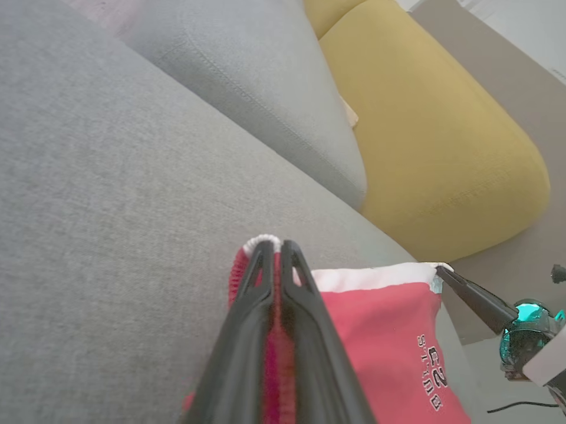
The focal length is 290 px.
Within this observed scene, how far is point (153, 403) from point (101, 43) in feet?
0.789

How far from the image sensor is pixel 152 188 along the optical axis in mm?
164

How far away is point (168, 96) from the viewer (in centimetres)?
23.4

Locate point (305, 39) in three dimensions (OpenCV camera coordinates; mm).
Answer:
(67, -523, 885)

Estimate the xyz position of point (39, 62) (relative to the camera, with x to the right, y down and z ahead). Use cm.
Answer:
(-13.5, -8.3, 15.4)

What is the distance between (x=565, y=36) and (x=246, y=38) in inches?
58.04

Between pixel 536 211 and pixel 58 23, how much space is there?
0.908 metres

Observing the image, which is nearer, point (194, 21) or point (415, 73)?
point (194, 21)

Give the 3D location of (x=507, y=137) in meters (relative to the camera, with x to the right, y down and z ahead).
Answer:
(0.489, -0.163, 0.630)

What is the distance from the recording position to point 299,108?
55.4cm

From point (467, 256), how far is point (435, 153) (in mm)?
340

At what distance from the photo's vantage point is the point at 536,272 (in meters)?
0.711

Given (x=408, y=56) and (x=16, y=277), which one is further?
(x=408, y=56)

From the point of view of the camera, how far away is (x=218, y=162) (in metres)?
0.229

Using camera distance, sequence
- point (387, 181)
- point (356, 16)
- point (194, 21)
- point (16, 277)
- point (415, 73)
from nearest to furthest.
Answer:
point (16, 277)
point (194, 21)
point (387, 181)
point (415, 73)
point (356, 16)

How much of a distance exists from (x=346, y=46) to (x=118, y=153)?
128.3 centimetres

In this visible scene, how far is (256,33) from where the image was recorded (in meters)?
0.552

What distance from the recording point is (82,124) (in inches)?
5.99

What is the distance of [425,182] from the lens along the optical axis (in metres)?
0.687

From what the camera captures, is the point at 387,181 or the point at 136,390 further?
the point at 387,181

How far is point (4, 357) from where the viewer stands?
85mm

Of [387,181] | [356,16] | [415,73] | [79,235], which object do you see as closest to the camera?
[79,235]

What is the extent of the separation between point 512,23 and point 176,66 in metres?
1.735
